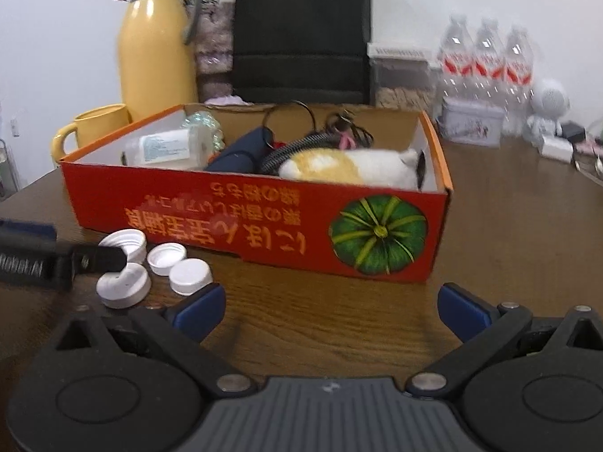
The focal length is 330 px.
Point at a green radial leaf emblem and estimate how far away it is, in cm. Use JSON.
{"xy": [377, 235], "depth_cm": 19.7}
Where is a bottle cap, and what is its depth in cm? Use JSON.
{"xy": [124, 289], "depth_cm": 18.2}
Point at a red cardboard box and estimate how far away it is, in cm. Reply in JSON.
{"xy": [350, 230], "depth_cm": 19.9}
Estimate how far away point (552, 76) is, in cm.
53.0
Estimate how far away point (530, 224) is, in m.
0.284
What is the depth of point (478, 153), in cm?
46.5
